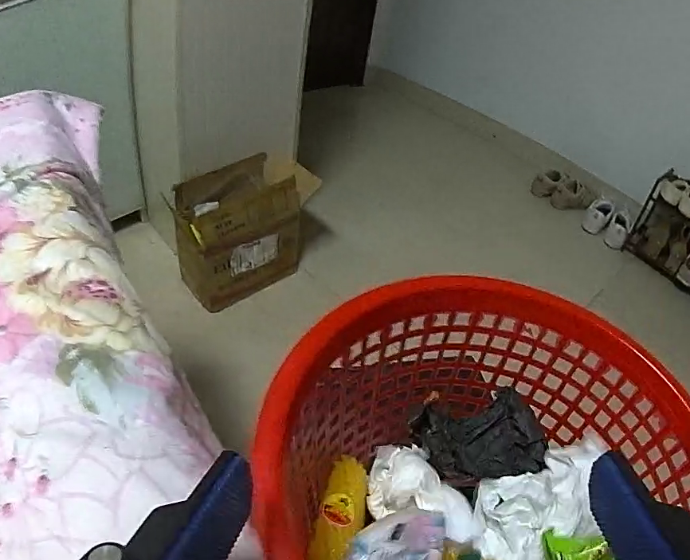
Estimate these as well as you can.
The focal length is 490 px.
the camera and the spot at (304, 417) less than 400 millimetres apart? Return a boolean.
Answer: true
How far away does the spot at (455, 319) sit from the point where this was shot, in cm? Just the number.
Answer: 23.9
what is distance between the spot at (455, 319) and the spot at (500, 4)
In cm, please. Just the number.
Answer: 193.6
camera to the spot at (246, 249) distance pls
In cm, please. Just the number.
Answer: 108.6
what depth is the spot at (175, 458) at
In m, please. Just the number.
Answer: 0.140
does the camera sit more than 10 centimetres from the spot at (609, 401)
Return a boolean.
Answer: true
